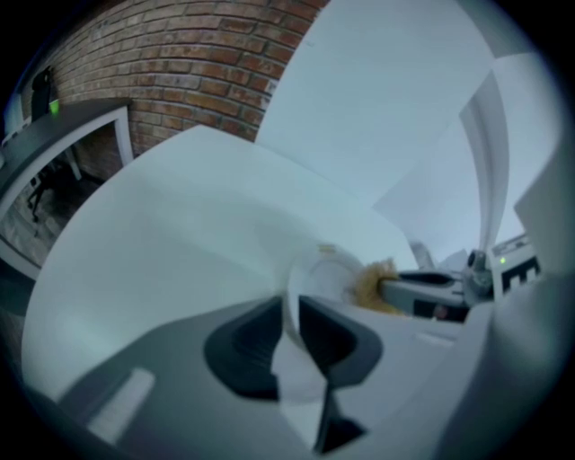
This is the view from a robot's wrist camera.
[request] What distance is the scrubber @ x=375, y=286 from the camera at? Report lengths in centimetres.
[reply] 14.5 centimetres
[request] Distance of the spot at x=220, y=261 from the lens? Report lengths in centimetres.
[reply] 12.5 centimetres
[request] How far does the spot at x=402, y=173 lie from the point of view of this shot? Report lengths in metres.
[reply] 0.314 metres
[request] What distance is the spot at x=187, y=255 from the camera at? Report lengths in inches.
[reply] 4.4 inches
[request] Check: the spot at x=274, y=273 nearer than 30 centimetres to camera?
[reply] yes
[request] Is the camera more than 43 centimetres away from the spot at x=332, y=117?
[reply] no
